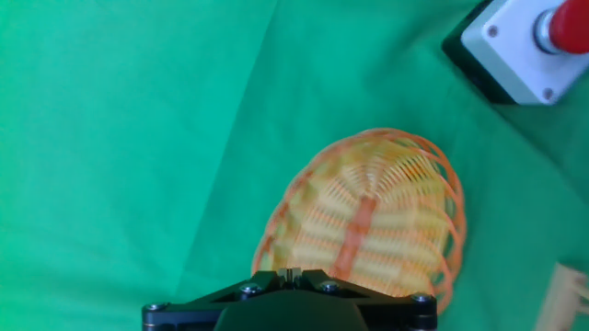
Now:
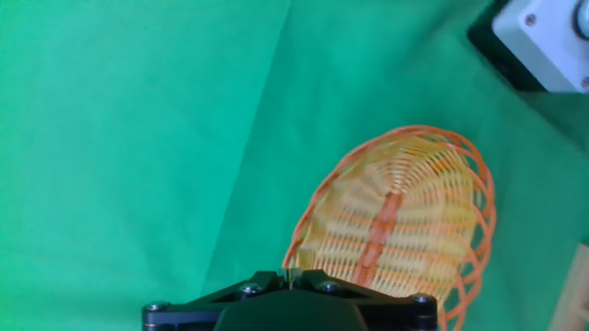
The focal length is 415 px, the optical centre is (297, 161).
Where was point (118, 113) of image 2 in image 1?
[110, 108]
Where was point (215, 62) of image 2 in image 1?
[203, 64]
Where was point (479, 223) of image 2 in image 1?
[450, 232]
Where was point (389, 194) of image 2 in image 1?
[364, 197]
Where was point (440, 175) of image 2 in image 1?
[413, 181]
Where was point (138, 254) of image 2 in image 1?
[120, 243]
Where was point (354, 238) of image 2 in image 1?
[329, 239]
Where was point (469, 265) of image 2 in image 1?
[441, 274]
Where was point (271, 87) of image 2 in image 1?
[254, 90]
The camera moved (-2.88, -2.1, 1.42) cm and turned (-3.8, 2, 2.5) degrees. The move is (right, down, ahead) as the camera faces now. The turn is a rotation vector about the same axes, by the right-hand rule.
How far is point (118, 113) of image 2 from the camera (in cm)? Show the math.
Match in image 1: (110, 108)
Lens distortion: small
Without the rotation = (110, 108) rotated by (3.8, -2, -2.5) degrees = (87, 87)
Disparity in x = 87 − 118 = -31 px
Pixels from centre = 87 − 297 = -210 px
Depth = (focal length × move right − pixels from centre × move ahead) / disparity = (415 × (-2.88) − (-210) × 1.42) / (-31) = (-1195.2 − (-298.2)) / (-31) = -897 / (-31) = 28.9 cm
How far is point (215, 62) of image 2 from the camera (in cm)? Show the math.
Match in image 1: (203, 64)
Lens distortion: small
Without the rotation = (203, 64) rotated by (3.8, -2, -2.5) degrees = (181, 38)
Disparity in x = 181 − 215 = -34 px
Pixels from centre = 181 − 297 = -116 px
Depth = (focal length × move right − pixels from centre × move ahead) / disparity = (415 × (-2.88) − (-116) × 1.42) / (-34) = (-1195.2 − (-164.72)) / (-34) = -1030.48 / (-34) = 30.3 cm
